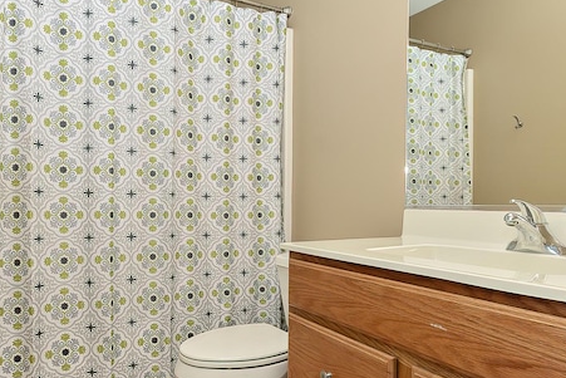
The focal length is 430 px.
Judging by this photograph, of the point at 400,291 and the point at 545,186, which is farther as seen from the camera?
the point at 545,186

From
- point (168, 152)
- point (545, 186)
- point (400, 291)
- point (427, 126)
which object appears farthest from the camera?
point (168, 152)

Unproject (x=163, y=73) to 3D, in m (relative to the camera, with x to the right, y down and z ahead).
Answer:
(-0.54, -0.52, 1.93)

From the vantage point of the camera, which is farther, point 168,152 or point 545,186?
point 168,152

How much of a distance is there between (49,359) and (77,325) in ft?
0.54

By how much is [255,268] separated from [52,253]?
0.94 m

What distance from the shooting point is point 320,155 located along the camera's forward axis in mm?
2027

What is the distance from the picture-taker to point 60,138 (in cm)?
169

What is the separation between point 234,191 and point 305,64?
2.34 feet

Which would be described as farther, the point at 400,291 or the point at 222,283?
the point at 222,283

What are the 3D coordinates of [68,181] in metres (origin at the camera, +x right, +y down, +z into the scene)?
(-0.89, -0.03, 1.70)

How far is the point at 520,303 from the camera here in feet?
2.36

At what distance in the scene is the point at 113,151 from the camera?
5.91 ft

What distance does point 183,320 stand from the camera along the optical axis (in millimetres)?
1947

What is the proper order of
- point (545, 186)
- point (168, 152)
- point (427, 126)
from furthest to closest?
point (168, 152)
point (427, 126)
point (545, 186)

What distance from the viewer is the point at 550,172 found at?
49.2 inches

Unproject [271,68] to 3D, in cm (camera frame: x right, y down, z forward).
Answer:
(-6, -60, 219)

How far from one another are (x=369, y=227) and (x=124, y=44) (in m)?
1.30

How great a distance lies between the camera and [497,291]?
75cm

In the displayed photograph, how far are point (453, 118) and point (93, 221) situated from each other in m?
1.44

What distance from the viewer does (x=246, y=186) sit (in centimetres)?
212

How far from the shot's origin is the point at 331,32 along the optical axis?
6.42 ft

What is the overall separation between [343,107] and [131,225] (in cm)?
105
